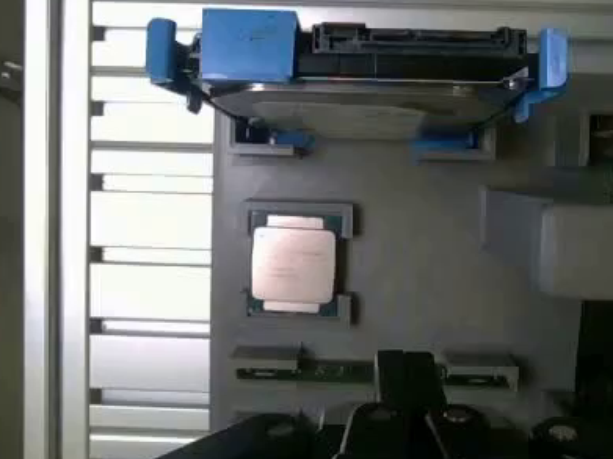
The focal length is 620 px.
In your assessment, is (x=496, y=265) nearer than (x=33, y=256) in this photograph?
Yes

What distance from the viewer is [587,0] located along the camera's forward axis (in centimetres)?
30.7

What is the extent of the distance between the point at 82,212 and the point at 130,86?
0.241 ft

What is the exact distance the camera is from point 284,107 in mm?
209

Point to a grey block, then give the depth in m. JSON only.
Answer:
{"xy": [558, 238], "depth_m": 0.183}

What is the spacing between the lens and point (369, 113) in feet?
0.733

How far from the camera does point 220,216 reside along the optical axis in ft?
1.093

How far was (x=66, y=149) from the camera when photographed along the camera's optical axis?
344 millimetres

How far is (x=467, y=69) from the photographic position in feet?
0.560

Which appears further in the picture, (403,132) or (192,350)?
(192,350)

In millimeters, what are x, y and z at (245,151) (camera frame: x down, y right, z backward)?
(-38, -29, -298)

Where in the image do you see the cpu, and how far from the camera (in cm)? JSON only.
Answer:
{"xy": [292, 260], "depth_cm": 31.8}

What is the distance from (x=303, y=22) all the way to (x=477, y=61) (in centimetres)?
17.5

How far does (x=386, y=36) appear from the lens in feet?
0.563

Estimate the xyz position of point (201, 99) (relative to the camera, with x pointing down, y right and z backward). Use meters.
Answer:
(-0.044, -0.035, -0.207)

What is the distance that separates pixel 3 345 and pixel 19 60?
0.539 meters

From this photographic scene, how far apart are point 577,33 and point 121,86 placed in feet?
0.805

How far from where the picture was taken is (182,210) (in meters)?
0.341

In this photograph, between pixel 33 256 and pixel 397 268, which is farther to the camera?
pixel 33 256
